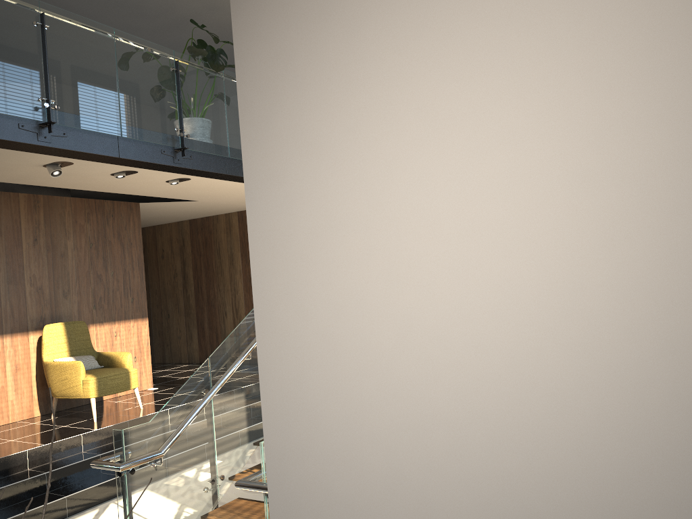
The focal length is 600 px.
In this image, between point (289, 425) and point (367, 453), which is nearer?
point (367, 453)

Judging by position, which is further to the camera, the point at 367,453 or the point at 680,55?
the point at 367,453

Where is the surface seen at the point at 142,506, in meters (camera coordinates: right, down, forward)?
(-1.26, 1.47, 3.70)

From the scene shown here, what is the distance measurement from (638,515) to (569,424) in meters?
0.08

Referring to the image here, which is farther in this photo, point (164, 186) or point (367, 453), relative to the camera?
point (164, 186)

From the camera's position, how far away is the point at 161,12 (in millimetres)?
9462

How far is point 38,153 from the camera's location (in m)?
5.31

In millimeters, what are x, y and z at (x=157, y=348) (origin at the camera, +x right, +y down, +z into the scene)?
(-3689, 1581, 11747)

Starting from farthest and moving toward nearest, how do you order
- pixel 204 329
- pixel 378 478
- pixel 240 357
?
pixel 204 329 > pixel 240 357 > pixel 378 478

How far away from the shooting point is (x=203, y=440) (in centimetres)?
416

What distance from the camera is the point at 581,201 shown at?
1.56ft

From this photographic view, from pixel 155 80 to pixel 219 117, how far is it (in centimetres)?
92

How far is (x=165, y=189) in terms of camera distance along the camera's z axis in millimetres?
7781

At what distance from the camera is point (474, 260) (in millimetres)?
521

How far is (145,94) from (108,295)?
325 centimetres

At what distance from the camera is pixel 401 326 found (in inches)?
22.0

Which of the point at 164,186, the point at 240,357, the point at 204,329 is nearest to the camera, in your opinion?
the point at 240,357

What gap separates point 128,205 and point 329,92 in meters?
8.56

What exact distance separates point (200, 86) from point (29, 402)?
422 centimetres

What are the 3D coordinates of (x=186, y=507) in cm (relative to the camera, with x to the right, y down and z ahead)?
(-106, 160, 399)

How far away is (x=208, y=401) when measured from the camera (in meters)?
4.10

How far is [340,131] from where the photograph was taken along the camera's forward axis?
0.59 meters

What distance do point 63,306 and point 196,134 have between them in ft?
9.60
